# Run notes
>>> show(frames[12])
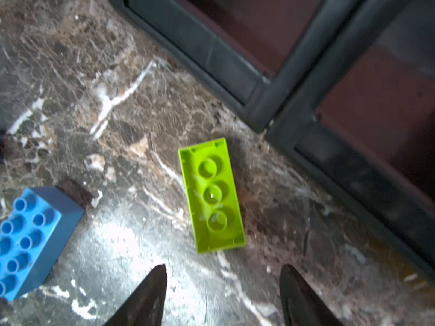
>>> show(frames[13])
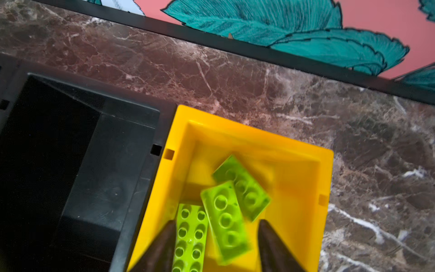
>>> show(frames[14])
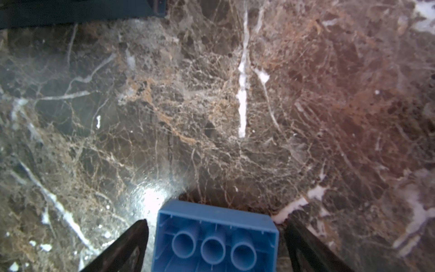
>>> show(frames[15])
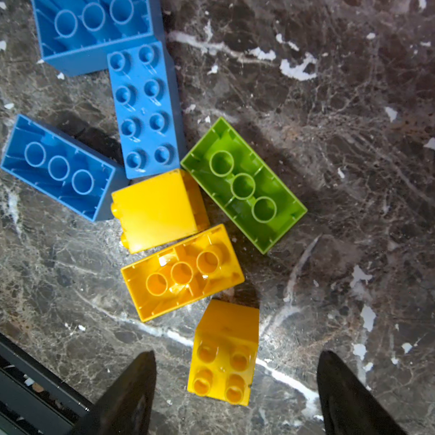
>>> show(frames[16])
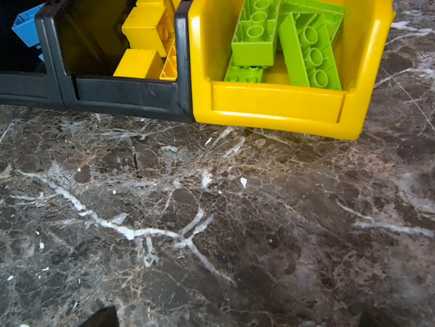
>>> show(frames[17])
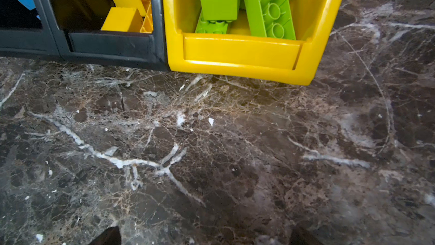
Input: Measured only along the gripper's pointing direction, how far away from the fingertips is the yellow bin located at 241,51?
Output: 3.5 in
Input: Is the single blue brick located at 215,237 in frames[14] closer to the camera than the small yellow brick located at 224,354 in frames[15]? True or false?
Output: true
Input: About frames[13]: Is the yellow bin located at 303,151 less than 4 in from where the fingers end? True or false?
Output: true
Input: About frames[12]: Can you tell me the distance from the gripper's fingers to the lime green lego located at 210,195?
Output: 1.7 in
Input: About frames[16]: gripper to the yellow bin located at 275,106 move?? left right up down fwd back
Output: right 1.2 in, up 2.1 in and forward 4.4 in
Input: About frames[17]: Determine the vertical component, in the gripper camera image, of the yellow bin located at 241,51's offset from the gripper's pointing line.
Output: up 3.3 in
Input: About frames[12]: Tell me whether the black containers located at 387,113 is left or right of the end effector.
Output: right
